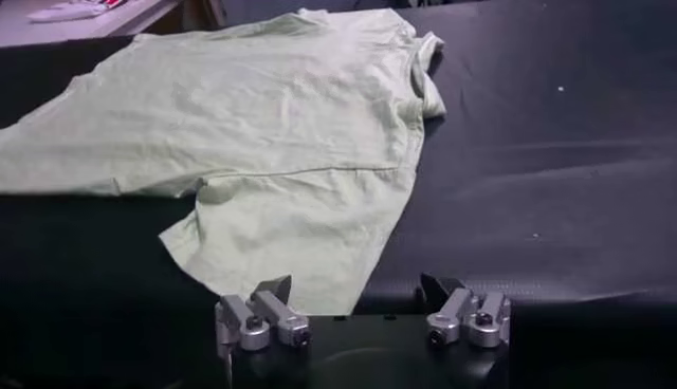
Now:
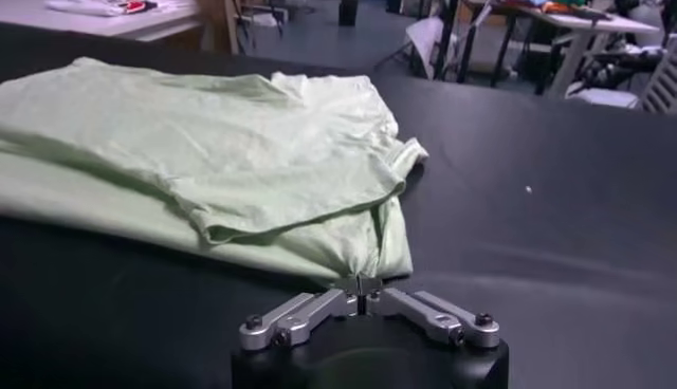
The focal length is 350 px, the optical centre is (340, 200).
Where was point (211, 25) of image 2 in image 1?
[189, 2]
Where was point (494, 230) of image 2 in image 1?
[539, 128]
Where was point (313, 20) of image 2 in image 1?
out of view
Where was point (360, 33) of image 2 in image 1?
out of view
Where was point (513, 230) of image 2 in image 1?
[556, 125]
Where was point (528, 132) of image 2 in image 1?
[544, 33]
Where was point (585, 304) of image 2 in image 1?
[637, 170]
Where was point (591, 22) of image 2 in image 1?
out of view
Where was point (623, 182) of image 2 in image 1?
[649, 58]
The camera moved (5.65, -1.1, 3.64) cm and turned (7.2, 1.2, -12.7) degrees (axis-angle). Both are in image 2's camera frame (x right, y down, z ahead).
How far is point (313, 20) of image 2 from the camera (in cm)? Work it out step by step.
Match in image 1: out of view, so can't triangulate
Depth ≈ 497.8 cm
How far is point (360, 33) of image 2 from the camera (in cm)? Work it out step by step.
Match in image 1: out of view, so can't triangulate
Depth ≈ 452.3 cm
